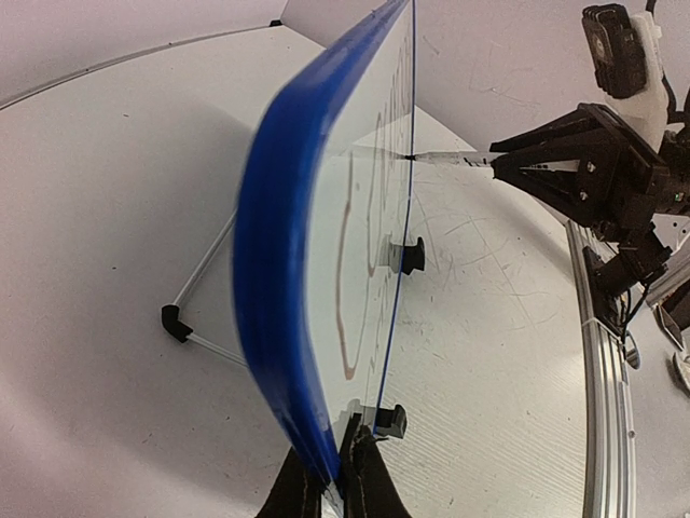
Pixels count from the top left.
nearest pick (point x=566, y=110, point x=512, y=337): point x=512, y=337
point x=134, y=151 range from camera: 285 mm
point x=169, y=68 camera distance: 388 mm
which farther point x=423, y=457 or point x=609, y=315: point x=609, y=315
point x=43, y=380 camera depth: 154 mm
